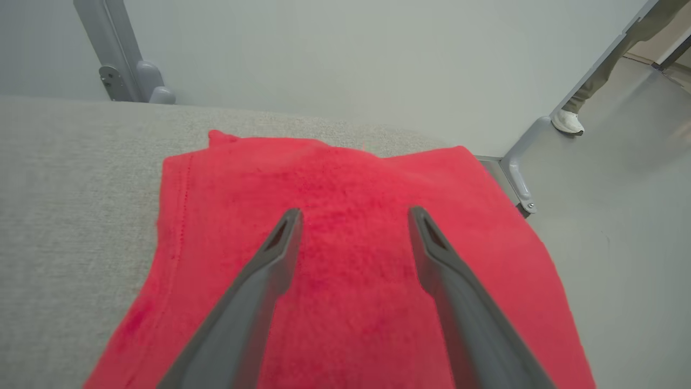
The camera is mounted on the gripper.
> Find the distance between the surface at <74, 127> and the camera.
Roughly 21.8 cm.
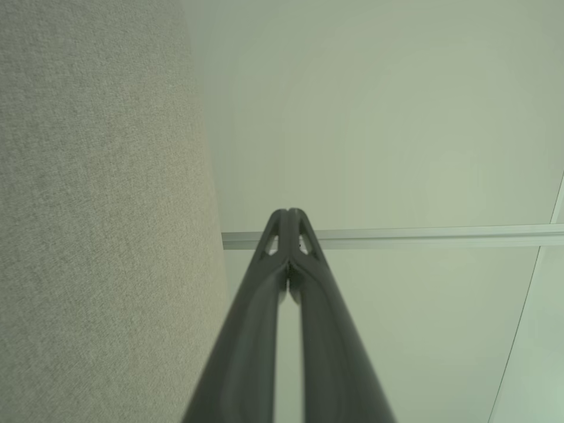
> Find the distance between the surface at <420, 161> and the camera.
Roughly 77.6 cm.
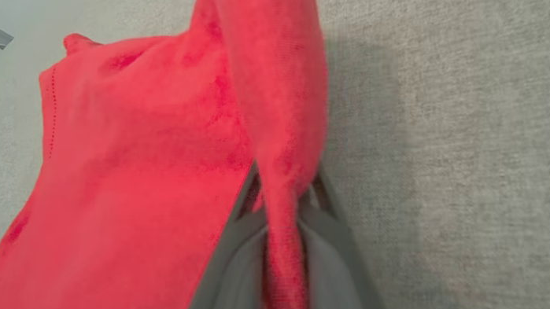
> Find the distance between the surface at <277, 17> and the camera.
Roughly 8.9 cm.
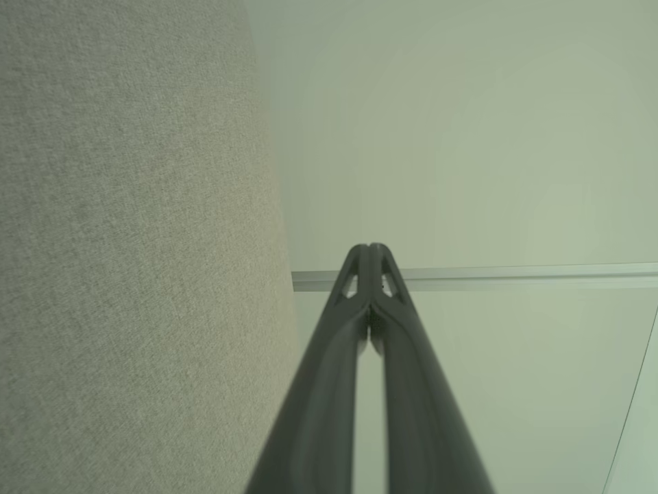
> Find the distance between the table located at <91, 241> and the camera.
Roughly 18.1 cm.
